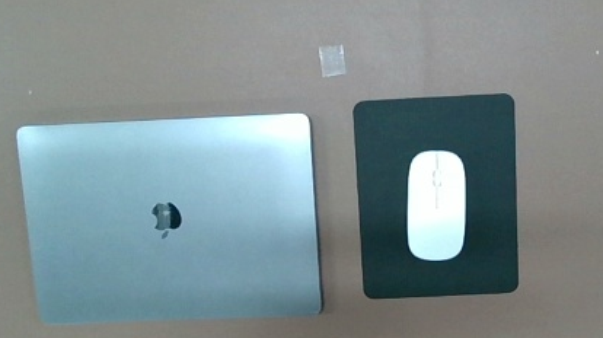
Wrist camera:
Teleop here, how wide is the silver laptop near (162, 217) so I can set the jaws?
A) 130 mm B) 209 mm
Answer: B
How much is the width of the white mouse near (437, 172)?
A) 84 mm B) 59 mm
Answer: B
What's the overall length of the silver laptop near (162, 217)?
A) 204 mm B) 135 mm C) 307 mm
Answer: C
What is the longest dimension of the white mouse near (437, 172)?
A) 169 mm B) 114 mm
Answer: B
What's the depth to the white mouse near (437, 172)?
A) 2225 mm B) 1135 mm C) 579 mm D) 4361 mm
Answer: C
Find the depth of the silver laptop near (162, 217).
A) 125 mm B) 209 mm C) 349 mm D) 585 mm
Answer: D
